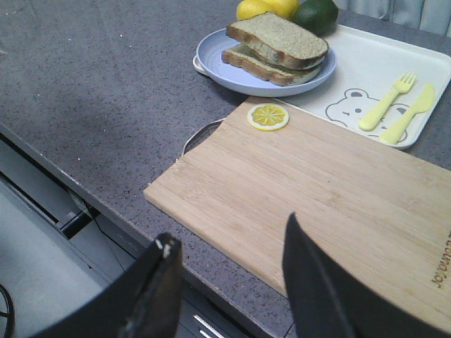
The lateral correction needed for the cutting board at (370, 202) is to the right.
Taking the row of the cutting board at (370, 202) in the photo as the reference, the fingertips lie below it.
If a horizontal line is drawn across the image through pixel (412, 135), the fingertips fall below it.
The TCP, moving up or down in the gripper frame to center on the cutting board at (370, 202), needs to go 10.8 centimeters down.
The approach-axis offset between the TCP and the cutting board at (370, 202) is 25.0 centimeters.
